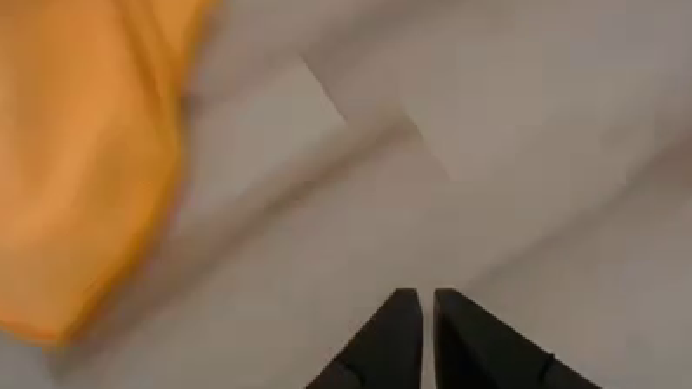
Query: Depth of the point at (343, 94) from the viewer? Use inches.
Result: 10.6 inches
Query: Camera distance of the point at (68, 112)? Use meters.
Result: 0.255 meters
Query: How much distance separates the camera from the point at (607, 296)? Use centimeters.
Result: 23.5 centimeters
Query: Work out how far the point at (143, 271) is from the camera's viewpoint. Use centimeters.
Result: 26.3 centimeters
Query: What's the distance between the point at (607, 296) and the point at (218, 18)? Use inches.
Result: 8.8 inches
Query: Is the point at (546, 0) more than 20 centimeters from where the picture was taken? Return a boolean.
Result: True
